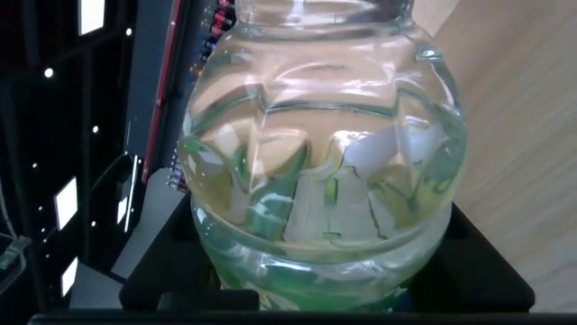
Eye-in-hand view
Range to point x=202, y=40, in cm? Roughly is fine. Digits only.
174
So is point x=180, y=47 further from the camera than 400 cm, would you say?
no
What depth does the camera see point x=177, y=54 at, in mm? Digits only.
1773
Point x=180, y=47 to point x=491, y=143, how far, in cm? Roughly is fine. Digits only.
187
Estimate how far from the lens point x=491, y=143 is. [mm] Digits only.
228
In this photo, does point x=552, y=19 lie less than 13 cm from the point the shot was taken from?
no
